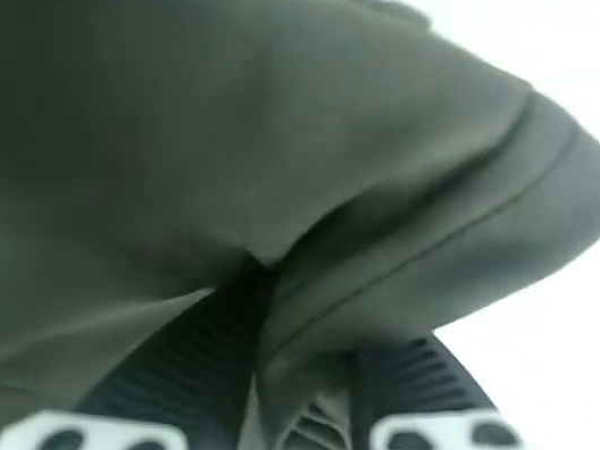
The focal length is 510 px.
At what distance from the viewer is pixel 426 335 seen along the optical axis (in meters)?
0.10

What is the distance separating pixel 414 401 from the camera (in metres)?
0.09

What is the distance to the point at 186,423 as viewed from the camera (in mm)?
83

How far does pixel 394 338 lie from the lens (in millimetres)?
104

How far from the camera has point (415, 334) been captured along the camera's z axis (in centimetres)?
10.3

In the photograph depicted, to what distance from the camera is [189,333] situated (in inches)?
4.00

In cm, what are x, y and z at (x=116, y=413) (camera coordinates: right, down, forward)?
(-2.9, 3.0, 8.3)

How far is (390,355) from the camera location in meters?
0.10

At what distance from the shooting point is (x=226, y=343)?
100mm

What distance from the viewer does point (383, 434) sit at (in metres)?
0.08

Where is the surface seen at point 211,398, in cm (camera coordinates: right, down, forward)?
(-1.5, 2.9, 8.8)

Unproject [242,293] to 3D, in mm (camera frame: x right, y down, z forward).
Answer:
(-13, 15, 115)
